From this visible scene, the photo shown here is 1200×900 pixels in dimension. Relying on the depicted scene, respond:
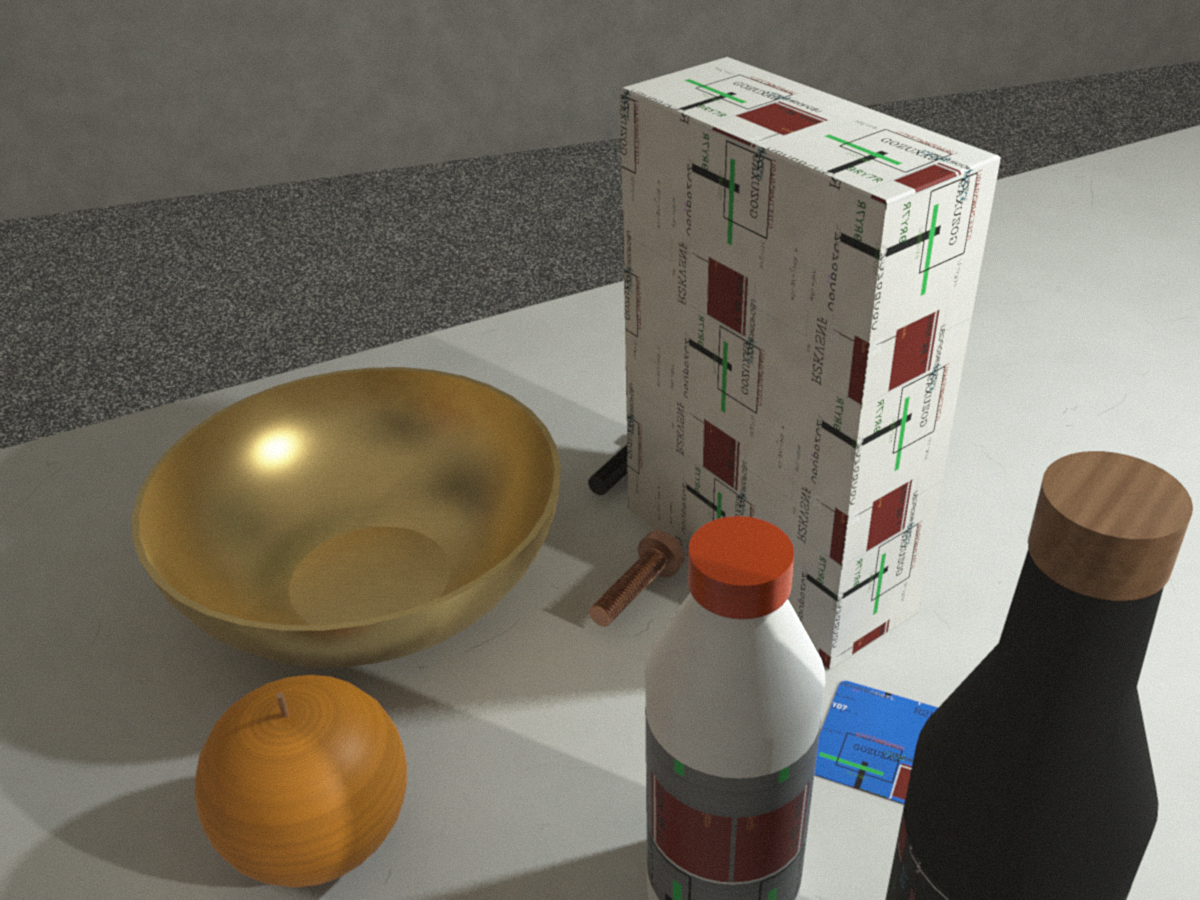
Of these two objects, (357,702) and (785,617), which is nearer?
(785,617)

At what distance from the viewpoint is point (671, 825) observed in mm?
384

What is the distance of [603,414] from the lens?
0.69 meters

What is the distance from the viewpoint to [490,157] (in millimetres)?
2704

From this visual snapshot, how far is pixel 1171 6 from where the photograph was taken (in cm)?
296.2

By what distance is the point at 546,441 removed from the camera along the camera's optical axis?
0.56 m

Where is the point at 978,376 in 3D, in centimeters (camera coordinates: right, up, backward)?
(22.6, 4.4, -70.6)

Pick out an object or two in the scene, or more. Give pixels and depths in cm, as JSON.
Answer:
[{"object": "box", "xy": [797, 328], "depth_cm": 45.0}]

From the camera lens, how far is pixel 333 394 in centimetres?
61.4

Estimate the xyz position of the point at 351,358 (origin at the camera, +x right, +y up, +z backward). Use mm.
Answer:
(-156, 57, -744)

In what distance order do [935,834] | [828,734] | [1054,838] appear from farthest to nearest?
[828,734]
[935,834]
[1054,838]

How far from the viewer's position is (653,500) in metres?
0.59

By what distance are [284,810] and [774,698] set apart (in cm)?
17.5

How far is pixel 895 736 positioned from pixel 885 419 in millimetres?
136

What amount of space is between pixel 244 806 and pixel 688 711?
0.534 ft

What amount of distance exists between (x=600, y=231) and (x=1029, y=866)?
2.17 meters

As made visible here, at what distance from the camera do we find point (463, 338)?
29.89 inches

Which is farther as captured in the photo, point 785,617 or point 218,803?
point 218,803
